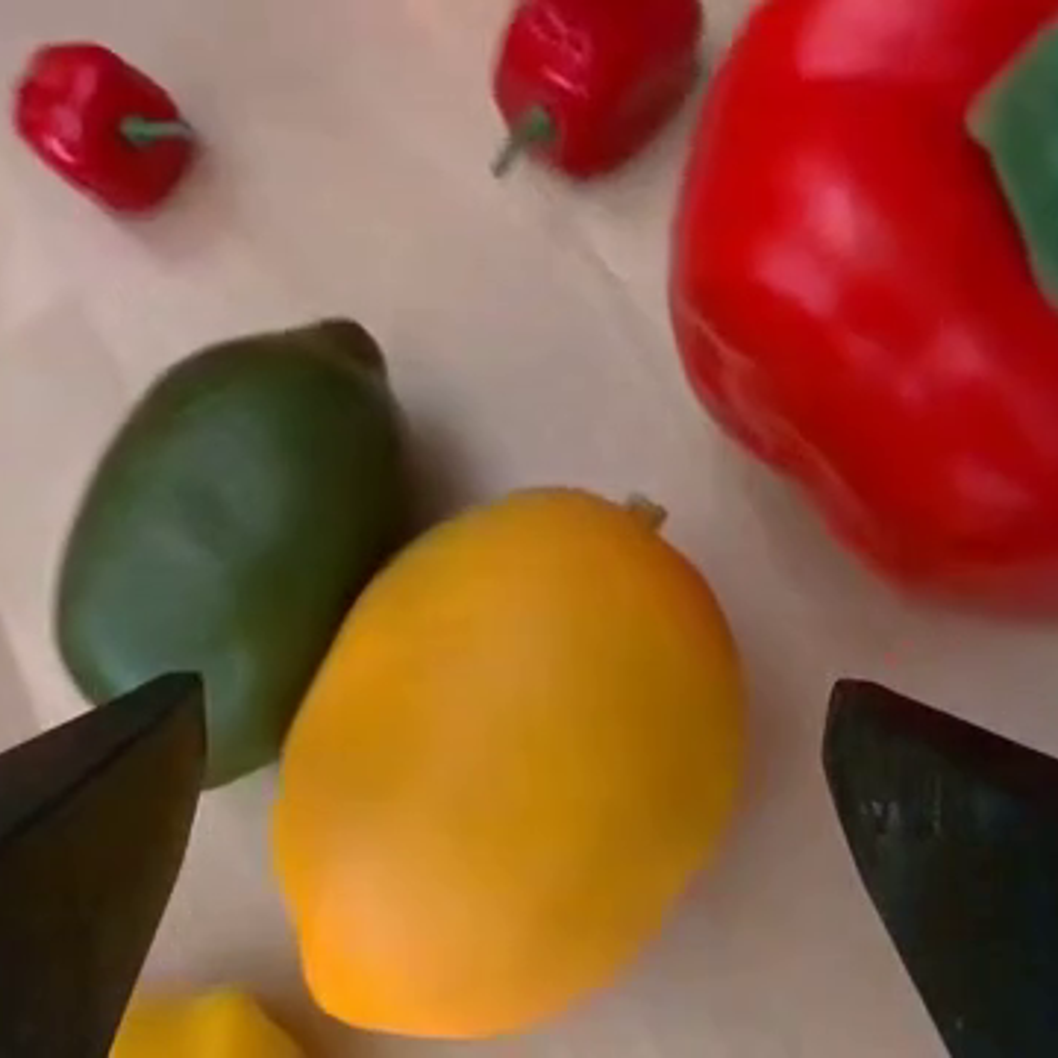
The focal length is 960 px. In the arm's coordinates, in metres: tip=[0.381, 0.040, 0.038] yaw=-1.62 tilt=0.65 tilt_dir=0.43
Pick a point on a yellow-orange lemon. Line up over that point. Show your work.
Yellow-orange lemon: pixel (509, 771)
Spot straight below the gripper: (523, 705)
Gap right in the image ~ -0.002 m
Gap up in the image ~ -0.008 m
Image right, in the arm's axes = (cos(yaw), sin(yaw)) = (cos(-1.62), sin(-1.62)) = (-0.049, -0.999)
Image up, in the arm's axes = (-sin(yaw), cos(yaw)) = (0.999, -0.049)
Move = gap right * image right + gap up * image up = -0.002 * (-0.049, -0.999) + (-0.008) * (0.999, -0.049) = (-0.008, 0.002) m
Goal = tip + move = (0.381, 0.040) + (-0.008, 0.002) = (0.373, 0.042) m
Length of the move = sqrt((-0.008)**2 + 0.002**2) = 0.008 m
Lined up to begin with (within 0.02 m)? 0.008 < 0.02, so yes
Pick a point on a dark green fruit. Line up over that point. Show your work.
Dark green fruit: pixel (230, 551)
Spot straight below the gripper: (523, 705)
Gap right in the image ~ -0.046 m
Gap up in the image ~ 0.023 m
Image right, in the arm's axes = (cos(yaw), sin(yaw)) = (cos(-1.62), sin(-1.62)) = (-0.049, -0.999)
Image up, in the arm's axes = (-sin(yaw), cos(yaw)) = (0.999, -0.049)
Move = gap right * image right + gap up * image up = -0.046 * (-0.049, -0.999) + 0.023 * (0.999, -0.049) = (0.025, 0.045) m
Goal = tip + move = (0.381, 0.040) + (0.025, 0.045) = (0.406, 0.085) m
Length of the move = sqrt(0.025**2 + 0.045**2) = 0.051 m
Lined up to begin with (within 0.02 m)? 0.051 >= 0.02, so no
